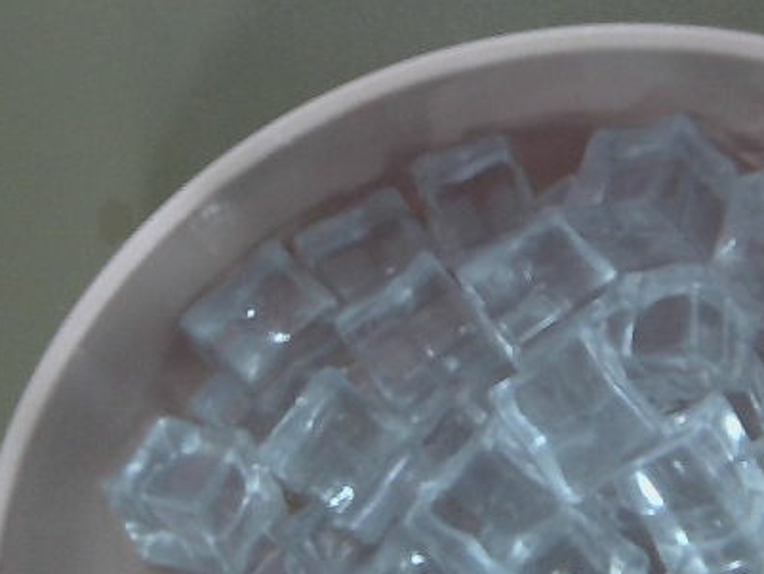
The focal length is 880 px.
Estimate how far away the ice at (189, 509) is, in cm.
17.0
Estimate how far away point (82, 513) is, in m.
0.160
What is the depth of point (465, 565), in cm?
16.8
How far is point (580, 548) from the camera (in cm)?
16.7
